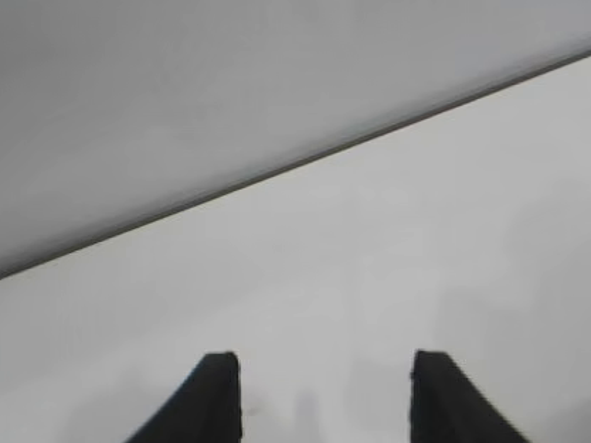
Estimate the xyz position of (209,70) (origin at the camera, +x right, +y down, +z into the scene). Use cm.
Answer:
(-3.0, -5.4, 26.2)

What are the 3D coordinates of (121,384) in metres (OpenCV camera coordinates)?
(-0.068, 0.064, 0.290)

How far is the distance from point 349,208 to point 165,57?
11.0cm

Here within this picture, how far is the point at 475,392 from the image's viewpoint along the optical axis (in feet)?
0.338

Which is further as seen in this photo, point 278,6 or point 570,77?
point 570,77

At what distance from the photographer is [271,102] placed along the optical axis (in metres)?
0.297

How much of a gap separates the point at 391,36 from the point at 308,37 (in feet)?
0.132

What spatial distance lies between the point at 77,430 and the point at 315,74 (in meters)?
0.166

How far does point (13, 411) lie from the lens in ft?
0.940

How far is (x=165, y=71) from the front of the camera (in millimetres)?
253

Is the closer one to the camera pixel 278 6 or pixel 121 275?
pixel 278 6

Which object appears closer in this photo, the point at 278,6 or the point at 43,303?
the point at 278,6

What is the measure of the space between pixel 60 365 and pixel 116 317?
28 millimetres

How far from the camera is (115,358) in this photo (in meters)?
0.294

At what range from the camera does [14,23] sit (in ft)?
0.683

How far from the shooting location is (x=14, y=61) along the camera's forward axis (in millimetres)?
221

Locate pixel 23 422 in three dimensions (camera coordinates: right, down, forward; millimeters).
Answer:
(-104, 77, 285)

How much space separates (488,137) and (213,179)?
126 millimetres

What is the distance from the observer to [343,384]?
0.290 m

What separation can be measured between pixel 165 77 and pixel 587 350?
197 millimetres

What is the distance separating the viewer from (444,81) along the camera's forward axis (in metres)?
0.338
